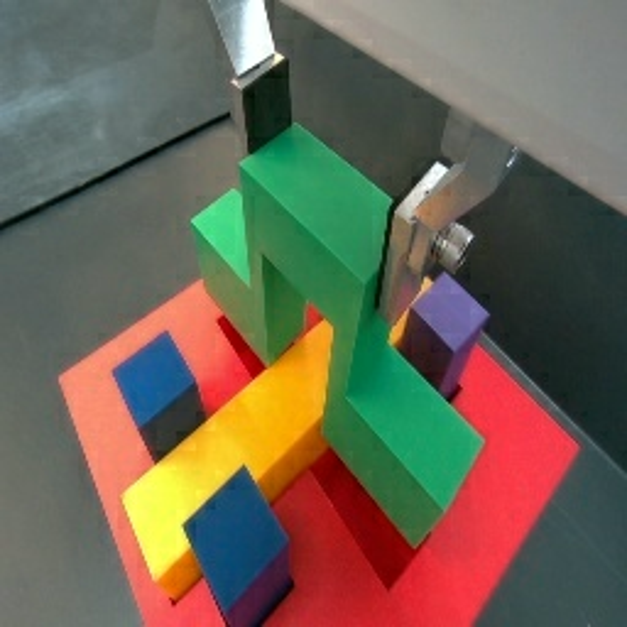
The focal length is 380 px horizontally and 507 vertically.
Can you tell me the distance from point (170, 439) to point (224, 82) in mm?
398

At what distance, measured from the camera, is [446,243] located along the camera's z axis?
111 mm

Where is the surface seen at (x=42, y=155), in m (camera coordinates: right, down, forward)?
(-0.275, -0.123, 0.394)

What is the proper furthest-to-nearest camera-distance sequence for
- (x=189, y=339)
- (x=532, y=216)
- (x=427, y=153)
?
(x=427, y=153) → (x=532, y=216) → (x=189, y=339)

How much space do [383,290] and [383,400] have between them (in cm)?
5.3

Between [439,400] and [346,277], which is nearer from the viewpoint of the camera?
[346,277]

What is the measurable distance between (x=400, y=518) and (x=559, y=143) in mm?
149

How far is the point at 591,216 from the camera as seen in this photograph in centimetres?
25.0

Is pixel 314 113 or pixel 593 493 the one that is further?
pixel 314 113

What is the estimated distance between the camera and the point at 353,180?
0.479ft

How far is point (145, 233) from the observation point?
0.383m

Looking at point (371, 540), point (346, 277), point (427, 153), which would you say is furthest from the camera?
point (427, 153)

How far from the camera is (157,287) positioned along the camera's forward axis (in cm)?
35.0

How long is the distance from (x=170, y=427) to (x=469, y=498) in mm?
162

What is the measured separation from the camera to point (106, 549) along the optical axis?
0.244m

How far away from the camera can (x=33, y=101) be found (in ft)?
1.286

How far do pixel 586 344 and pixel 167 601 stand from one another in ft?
0.972

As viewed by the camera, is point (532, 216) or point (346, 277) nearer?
point (346, 277)

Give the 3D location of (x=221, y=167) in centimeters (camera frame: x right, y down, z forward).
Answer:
(-9.7, -12.5, 43.8)

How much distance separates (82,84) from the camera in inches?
16.20

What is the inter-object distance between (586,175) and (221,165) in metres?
0.420

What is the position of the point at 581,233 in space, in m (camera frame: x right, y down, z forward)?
(0.186, -0.040, 0.256)

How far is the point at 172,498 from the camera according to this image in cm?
17.9
